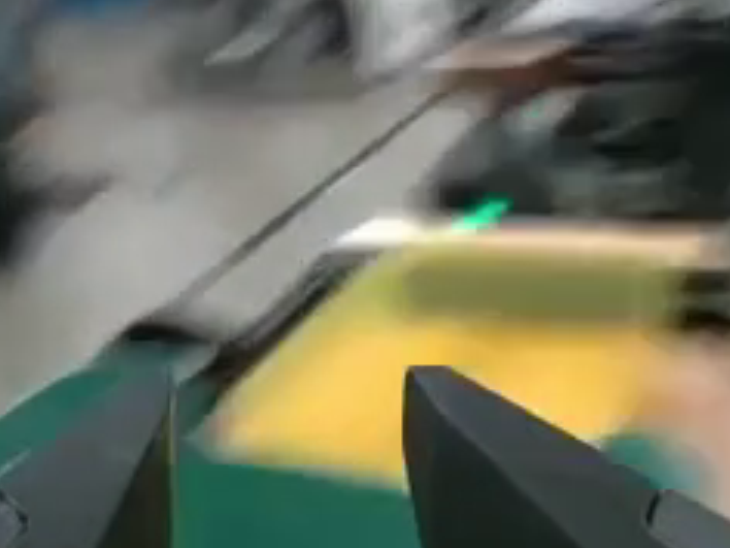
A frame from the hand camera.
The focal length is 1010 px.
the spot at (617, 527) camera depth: 7.3 cm
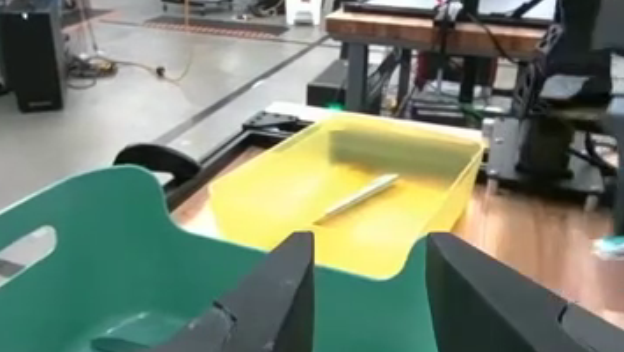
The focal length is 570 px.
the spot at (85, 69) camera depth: 389.2 cm
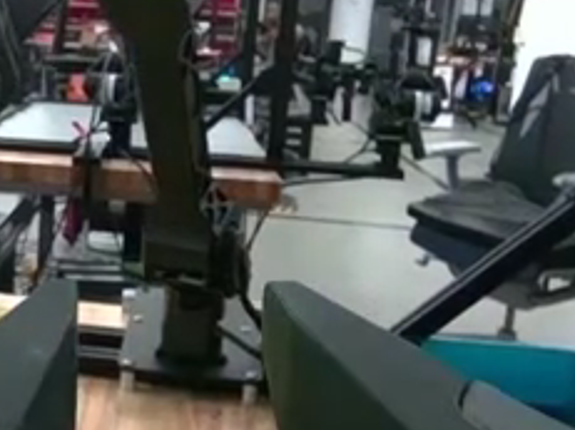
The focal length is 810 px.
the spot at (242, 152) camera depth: 203.7 cm
